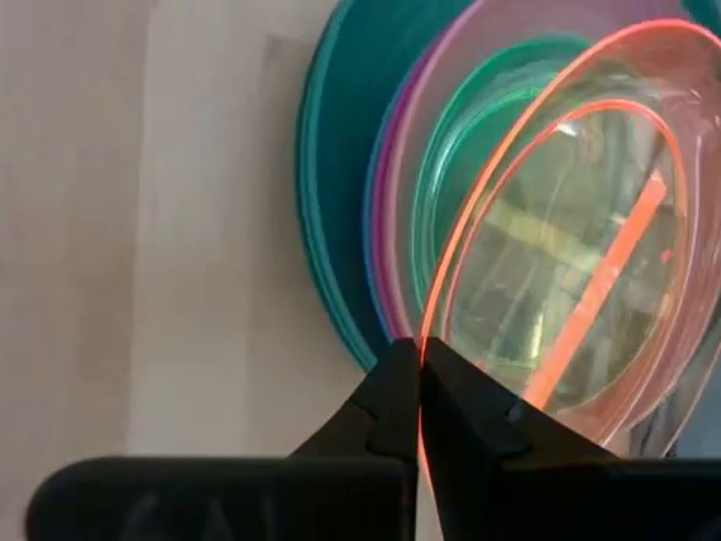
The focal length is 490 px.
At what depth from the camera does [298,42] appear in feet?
0.722

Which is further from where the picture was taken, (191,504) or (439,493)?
(439,493)

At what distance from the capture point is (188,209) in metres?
0.204

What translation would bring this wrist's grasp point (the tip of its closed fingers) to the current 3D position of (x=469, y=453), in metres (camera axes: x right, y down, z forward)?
(0.003, 0.006, -0.041)

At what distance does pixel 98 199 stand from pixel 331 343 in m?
0.115

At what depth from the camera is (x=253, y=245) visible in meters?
0.215

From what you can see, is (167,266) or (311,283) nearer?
(167,266)

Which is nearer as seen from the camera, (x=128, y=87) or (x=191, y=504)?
(x=191, y=504)

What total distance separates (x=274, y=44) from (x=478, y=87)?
9.7 centimetres

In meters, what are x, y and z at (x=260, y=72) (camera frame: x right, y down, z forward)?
(-0.043, -0.086, 0.214)

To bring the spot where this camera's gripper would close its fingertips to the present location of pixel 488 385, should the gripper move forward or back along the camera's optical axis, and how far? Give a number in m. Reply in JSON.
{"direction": "back", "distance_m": 0.028}

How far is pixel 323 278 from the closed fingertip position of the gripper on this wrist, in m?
0.074

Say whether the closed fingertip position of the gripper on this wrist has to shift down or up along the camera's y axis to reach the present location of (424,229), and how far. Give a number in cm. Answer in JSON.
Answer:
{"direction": "up", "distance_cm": 3.4}

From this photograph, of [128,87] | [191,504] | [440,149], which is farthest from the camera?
[128,87]

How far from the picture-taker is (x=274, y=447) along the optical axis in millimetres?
222

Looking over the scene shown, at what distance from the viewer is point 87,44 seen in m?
0.188

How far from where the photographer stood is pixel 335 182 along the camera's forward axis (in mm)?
177

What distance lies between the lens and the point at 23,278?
18.2 centimetres

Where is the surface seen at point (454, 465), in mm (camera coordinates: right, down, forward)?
(15, 31, 76)

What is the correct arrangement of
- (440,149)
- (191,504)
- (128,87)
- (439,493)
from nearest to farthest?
(191,504), (439,493), (440,149), (128,87)

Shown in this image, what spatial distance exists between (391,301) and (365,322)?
0.057 ft

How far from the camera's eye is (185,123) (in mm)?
203

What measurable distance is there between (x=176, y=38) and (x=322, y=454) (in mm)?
197

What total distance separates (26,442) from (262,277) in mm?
108

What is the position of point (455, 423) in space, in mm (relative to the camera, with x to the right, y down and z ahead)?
(15, 23, 74)

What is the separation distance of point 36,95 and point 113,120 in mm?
26

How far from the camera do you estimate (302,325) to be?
225 millimetres
